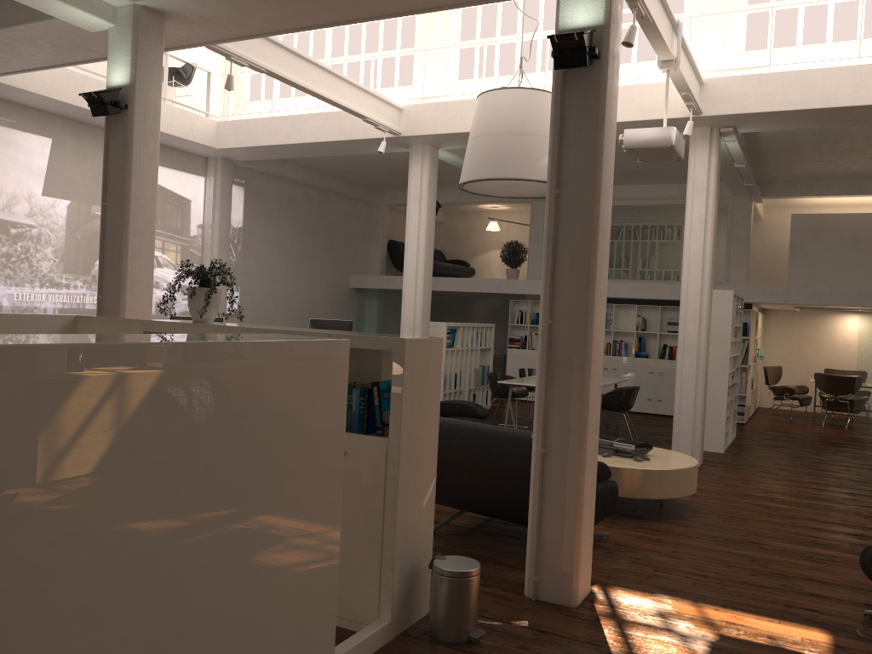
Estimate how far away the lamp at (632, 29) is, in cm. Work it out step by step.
Edge pixels: (635, 8), (622, 46)
True span: about 36.1 cm
Span in the image = sqrt((635 - 622)^2 + (46 - 8)^2) = 40 px
Focal length: about 760 px
Distance from the camera = focal length * true span / span in the image = 760 * 36.1 / 40 = 685.9 cm
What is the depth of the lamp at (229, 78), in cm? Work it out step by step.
Edge pixels: (232, 62), (226, 90)
True span: about 34.7 cm
Span in the image = sqrt((232 - 226)^2 + (90 - 62)^2) = 29 px
Distance from the camera = focal length * true span / span in the image = 760 * 34.7 / 29 = 909.4 cm
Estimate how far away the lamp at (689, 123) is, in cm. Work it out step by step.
Edge pixels: (693, 110), (685, 135)
True span: about 35.8 cm
Span in the image = sqrt((693 - 685)^2 + (135 - 110)^2) = 26 px
Distance from the camera = focal length * true span / span in the image = 760 * 35.8 / 26 = 1046.5 cm
